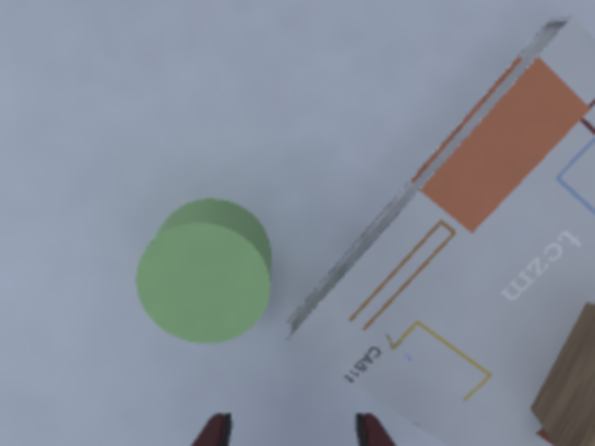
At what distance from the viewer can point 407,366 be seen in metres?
0.226

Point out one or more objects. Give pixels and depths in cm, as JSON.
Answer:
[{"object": "cylinder", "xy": [206, 272], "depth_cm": 19.1}, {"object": "book", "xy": [563, 241], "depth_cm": 21.0}]

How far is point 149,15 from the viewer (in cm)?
19.4

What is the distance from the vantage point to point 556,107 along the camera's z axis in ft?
0.633

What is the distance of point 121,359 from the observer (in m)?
0.240
